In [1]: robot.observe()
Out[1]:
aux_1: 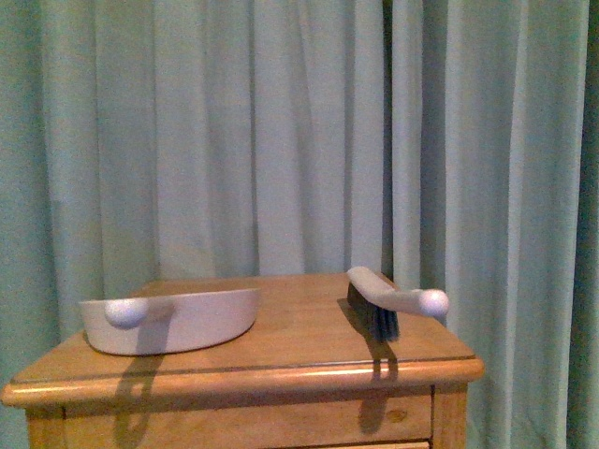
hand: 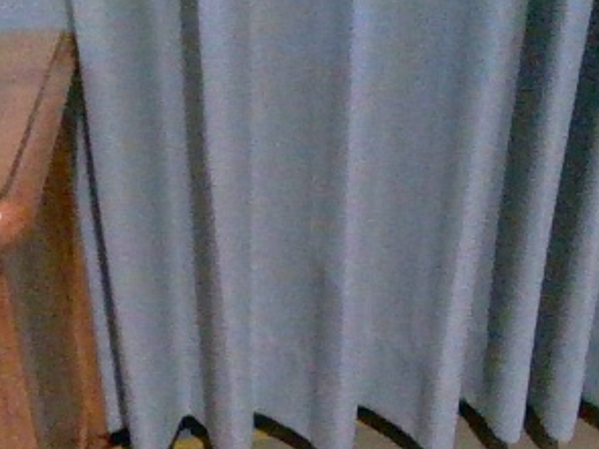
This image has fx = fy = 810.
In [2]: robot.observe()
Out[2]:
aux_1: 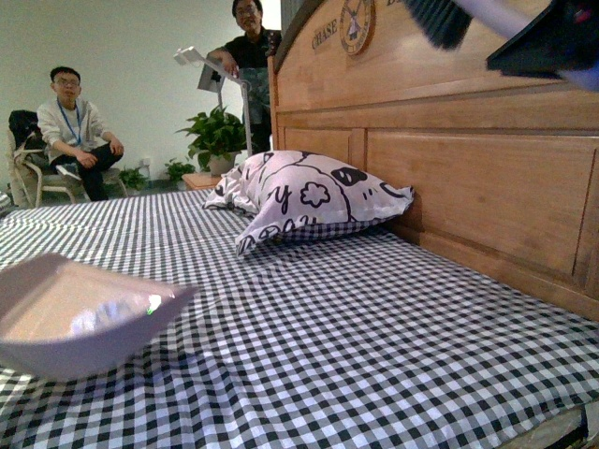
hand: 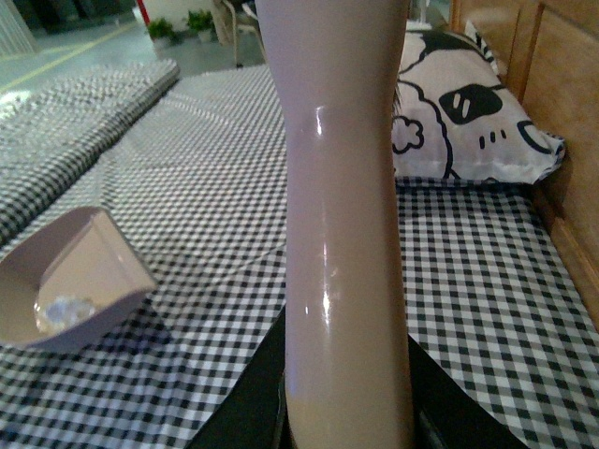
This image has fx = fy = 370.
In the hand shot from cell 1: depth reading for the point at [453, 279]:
34.1 inches.
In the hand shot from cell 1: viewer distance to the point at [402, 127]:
33.0 inches.
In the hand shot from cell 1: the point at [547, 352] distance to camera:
38.6 inches.
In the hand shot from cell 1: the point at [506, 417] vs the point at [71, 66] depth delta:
10.8 inches.
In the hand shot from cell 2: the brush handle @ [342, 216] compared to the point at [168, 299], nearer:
The brush handle @ [342, 216].
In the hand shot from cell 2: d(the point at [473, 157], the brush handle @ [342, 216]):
22.1 inches.
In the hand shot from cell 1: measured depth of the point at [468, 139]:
31.7 inches.
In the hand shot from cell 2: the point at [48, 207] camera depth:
34.0 inches.
